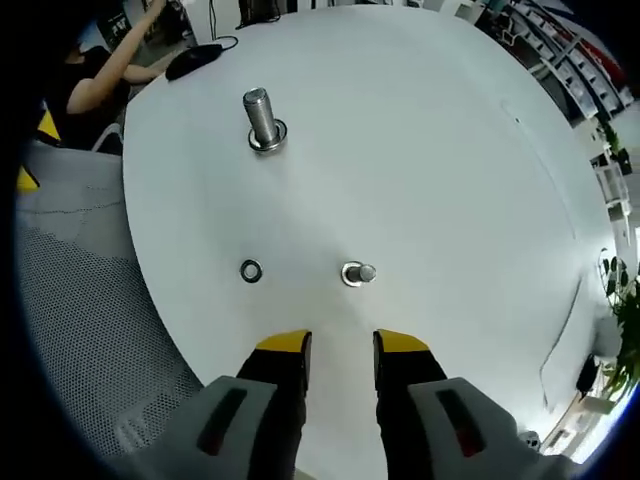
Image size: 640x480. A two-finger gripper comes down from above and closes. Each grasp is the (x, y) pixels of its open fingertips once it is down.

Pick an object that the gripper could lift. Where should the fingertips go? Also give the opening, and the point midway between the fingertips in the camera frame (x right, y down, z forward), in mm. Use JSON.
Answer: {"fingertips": [[239, 128], [285, 110]], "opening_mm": 41, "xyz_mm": [-58, -101, 148]}

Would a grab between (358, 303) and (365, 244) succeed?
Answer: Yes

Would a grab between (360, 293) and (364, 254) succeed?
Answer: Yes

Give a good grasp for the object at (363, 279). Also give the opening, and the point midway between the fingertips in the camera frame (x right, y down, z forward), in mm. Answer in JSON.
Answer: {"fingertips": [[362, 252], [364, 295]], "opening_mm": 35, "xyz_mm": [25, 27, 166]}

